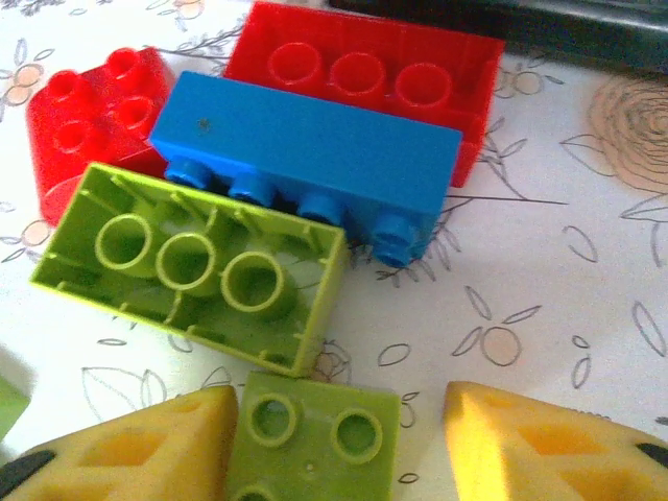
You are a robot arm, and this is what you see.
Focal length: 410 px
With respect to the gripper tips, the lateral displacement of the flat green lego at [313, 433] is 0.6 cm left.
